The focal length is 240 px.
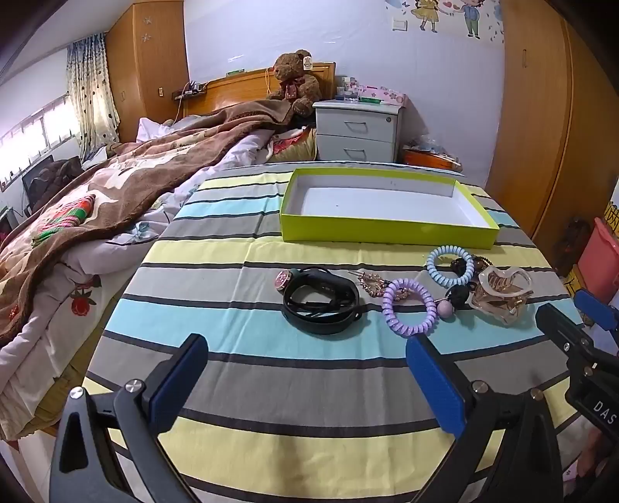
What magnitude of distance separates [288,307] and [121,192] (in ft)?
2.574

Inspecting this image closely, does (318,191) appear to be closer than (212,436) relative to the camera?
No

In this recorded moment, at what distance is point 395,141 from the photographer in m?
0.945

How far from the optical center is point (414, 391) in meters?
0.138

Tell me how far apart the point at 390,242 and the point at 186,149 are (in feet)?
3.540

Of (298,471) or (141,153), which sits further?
(141,153)

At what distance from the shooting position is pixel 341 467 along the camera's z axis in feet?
0.346

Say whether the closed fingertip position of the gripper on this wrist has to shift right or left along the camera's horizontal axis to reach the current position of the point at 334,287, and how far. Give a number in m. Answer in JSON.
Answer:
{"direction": "right", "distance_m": 0.024}

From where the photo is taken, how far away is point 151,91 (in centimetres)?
128.3

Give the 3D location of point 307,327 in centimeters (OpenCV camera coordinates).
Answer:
(0.1, 4.7, 18.0)

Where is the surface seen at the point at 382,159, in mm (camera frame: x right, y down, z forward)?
(361, -501, 998)

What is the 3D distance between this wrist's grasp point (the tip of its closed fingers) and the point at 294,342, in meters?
0.053

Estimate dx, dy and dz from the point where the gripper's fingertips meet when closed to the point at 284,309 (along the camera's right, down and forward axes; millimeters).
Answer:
(-17, 0, 57)

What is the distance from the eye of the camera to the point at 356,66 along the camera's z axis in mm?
1051

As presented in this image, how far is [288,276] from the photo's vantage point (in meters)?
0.210

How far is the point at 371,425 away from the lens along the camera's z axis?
4.93 inches

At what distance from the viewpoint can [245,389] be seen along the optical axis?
149 mm

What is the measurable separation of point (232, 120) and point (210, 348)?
126.4cm

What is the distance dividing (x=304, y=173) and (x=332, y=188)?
0.168 ft

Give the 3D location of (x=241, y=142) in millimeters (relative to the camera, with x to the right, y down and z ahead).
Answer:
(-240, -459, 773)

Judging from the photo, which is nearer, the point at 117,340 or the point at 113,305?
the point at 117,340

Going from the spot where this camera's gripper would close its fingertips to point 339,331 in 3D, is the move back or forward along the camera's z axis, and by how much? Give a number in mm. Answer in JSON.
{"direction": "forward", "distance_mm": 50}

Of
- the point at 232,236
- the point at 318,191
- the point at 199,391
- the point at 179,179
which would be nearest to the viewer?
the point at 199,391

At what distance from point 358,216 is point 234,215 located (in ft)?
0.557

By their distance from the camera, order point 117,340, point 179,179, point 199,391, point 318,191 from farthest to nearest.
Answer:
point 179,179, point 318,191, point 117,340, point 199,391

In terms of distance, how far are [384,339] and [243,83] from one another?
6.286ft

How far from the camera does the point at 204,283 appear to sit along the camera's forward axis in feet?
0.740
